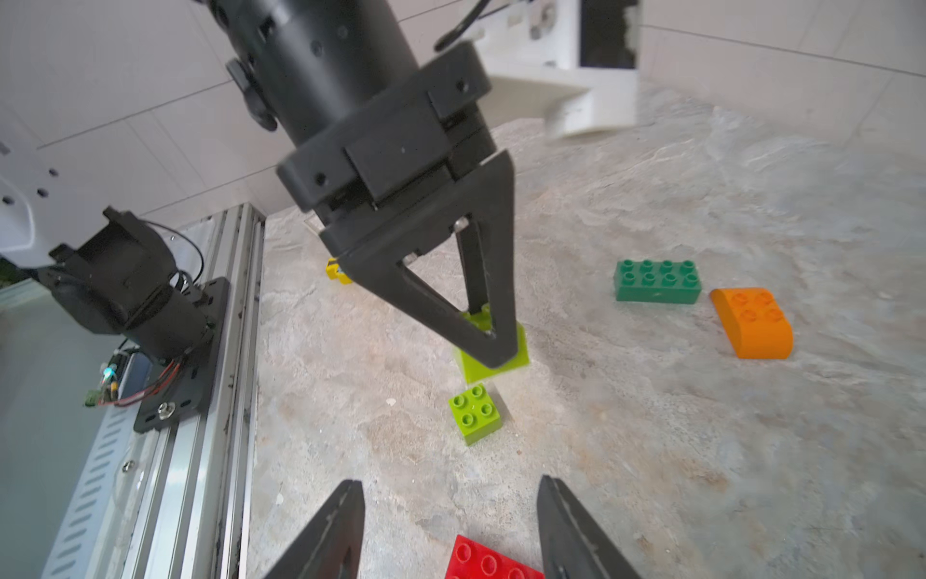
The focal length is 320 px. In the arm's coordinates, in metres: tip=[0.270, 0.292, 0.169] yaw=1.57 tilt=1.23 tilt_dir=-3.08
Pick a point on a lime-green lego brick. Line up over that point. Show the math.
Lime-green lego brick: pixel (477, 417)
Going straight down, the gripper lands at: (489, 566)
Gap right in the image ~ -0.002 m
Gap up in the image ~ 0.088 m
Image right, in the arm's axes = (cos(yaw), sin(yaw)) = (cos(1.57), sin(1.57)) = (0.001, 1.000)
Image up, in the arm's axes = (-sin(yaw), cos(yaw)) = (-1.000, 0.001)
Move = gap right * image right + gap up * image up = -0.002 * (0.001, 1.000) + 0.088 * (-1.000, 0.001) = (-0.088, -0.002) m
New position = tip + move = (0.270, 0.292) + (-0.088, -0.002) = (0.182, 0.290) m
Distance to move = sqrt((-0.088)**2 + (-0.002)**2) = 0.088 m
Lined up already (within 0.02 m)? 0.088 >= 0.02, so no
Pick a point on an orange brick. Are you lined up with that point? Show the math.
Orange brick: pixel (757, 326)
Going straight down, the gripper lands at: (489, 566)
Gap right in the image ~ 0.217 m
Gap up in the image ~ 0.133 m
Image right, in the arm's axes = (cos(yaw), sin(yaw)) = (cos(1.57), sin(1.57)) = (0.001, 1.000)
Image up, in the arm's axes = (-sin(yaw), cos(yaw)) = (-1.000, 0.001)
Move = gap right * image right + gap up * image up = 0.217 * (0.001, 1.000) + 0.133 * (-1.000, 0.001) = (-0.133, 0.217) m
New position = tip + move = (0.270, 0.292) + (-0.133, 0.217) = (0.137, 0.509) m
Distance to move = sqrt((-0.133)**2 + 0.217**2) = 0.255 m
Lined up (within 0.02 m)? 0.255 >= 0.02, so no
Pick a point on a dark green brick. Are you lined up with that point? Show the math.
Dark green brick: pixel (667, 282)
Going straight down, the gripper lands at: (489, 566)
Gap right in the image ~ 0.174 m
Gap up in the image ~ 0.186 m
Image right, in the arm's axes = (cos(yaw), sin(yaw)) = (cos(1.57), sin(1.57)) = (0.001, 1.000)
Image up, in the arm's axes = (-sin(yaw), cos(yaw)) = (-1.000, 0.001)
Move = gap right * image right + gap up * image up = 0.174 * (0.001, 1.000) + 0.186 * (-1.000, 0.001) = (-0.186, 0.174) m
New position = tip + move = (0.270, 0.292) + (-0.186, 0.174) = (0.084, 0.466) m
Distance to move = sqrt((-0.186)**2 + 0.174**2) = 0.255 m
Lined up (within 0.02 m)? 0.255 >= 0.02, so no
